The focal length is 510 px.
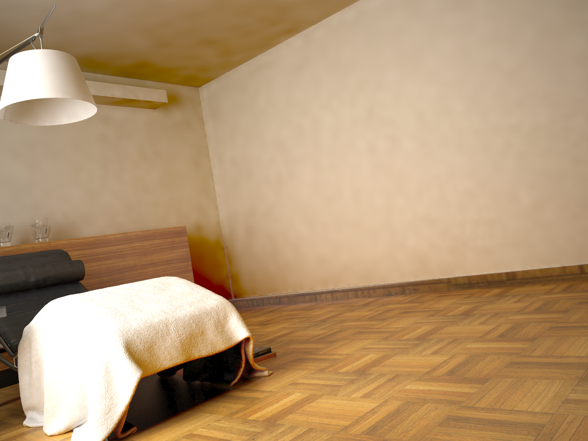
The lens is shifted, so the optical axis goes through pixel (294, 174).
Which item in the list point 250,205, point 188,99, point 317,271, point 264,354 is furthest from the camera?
point 188,99

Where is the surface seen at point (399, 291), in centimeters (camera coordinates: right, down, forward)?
(86, 94, 410)

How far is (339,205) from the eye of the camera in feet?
14.7

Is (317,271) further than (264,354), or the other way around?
(317,271)

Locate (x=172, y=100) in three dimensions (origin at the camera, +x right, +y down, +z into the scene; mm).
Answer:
(-1302, -794, 5438)

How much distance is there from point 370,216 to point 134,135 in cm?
244

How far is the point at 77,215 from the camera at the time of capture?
440 cm

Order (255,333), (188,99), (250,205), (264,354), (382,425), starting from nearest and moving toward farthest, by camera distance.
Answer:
(382,425), (264,354), (255,333), (250,205), (188,99)

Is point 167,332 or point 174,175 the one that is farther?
point 174,175

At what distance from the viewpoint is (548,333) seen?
212cm

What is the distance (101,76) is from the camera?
192 inches

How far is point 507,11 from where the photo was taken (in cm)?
351

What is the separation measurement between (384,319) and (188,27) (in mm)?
2793

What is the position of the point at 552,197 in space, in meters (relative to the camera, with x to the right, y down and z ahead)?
(1.71, 0.15, 3.34)

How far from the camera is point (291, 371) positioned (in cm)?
227

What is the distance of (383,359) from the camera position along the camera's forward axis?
7.16 feet

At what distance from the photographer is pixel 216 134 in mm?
5571

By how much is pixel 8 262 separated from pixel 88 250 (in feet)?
3.18

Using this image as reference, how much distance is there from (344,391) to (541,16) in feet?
9.19

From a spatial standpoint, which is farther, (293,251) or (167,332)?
(293,251)

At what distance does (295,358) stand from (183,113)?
3.59 m

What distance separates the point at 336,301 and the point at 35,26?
3.24m

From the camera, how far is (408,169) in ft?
13.2
